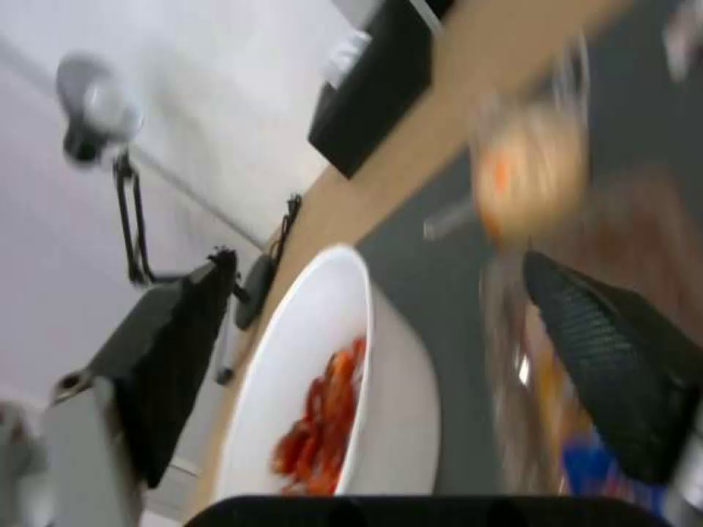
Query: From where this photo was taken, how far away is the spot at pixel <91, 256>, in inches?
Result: roughly 35.9in
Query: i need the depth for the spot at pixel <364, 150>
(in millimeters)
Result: roughly 638mm
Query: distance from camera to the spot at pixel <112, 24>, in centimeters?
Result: roughly 71.1cm
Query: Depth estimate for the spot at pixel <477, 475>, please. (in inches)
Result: roughly 9.3in
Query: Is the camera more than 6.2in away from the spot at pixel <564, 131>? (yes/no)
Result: yes
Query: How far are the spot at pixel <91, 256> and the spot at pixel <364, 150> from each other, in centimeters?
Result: roughly 75.7cm
